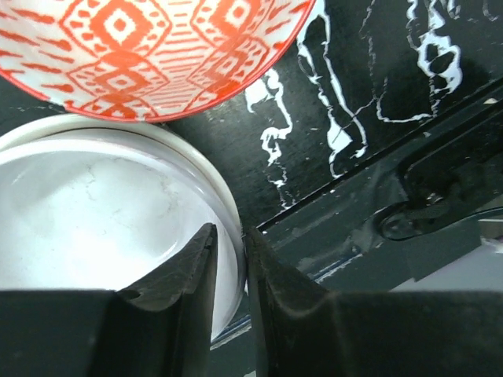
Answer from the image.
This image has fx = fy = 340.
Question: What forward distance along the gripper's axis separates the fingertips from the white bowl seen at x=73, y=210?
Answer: Approximately 0.015 metres

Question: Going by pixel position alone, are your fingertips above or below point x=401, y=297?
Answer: Above

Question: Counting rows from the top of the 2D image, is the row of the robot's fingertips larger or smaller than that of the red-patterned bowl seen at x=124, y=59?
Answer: Larger

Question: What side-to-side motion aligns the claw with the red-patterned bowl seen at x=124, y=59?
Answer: 0.041 metres left

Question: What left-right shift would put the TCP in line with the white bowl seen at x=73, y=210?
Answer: 0.075 metres left

